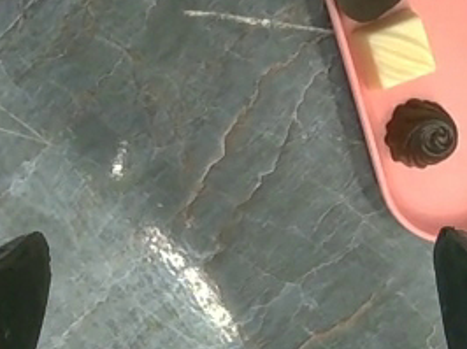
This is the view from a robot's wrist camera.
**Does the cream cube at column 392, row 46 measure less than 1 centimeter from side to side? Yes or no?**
no

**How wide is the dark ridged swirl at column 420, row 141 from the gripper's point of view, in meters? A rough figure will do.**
It measures about 0.03 meters.

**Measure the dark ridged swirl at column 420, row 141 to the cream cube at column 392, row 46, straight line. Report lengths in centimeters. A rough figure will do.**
~4 centimeters

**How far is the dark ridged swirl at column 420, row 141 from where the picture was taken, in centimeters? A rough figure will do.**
28 centimeters or so.

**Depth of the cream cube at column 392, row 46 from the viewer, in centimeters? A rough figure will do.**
Its depth is about 27 centimeters.

